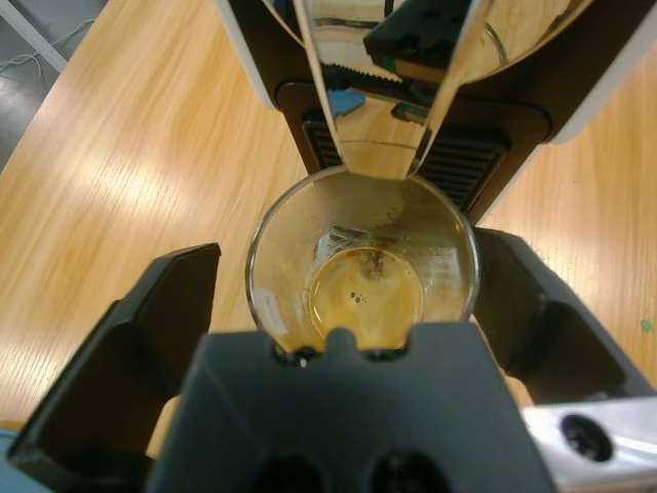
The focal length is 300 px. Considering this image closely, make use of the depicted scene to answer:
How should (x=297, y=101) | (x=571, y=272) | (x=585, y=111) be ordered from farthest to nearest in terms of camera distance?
(x=571, y=272), (x=297, y=101), (x=585, y=111)

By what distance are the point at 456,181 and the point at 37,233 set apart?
0.319 metres

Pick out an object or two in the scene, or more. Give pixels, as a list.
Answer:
- clear glass (361, 263)

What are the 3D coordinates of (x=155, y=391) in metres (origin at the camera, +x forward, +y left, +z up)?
(0.081, 0.048, -0.033)

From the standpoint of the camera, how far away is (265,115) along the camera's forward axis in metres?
0.251

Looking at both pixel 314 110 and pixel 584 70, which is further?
pixel 314 110

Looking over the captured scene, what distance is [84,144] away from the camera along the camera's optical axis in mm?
267

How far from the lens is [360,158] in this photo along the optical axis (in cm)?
7.4

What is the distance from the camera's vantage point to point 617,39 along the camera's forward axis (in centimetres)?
6.0

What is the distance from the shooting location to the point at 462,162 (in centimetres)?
10.8

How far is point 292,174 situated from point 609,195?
218 mm

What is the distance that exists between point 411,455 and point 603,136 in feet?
0.892

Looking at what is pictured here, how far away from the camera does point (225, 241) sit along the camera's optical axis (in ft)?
0.733

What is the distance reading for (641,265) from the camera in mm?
184

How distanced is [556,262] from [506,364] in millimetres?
143

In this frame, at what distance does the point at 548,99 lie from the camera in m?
0.078

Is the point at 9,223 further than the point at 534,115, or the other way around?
the point at 9,223

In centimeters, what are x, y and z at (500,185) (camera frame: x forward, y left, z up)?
(11.9, -6.5, 3.2)
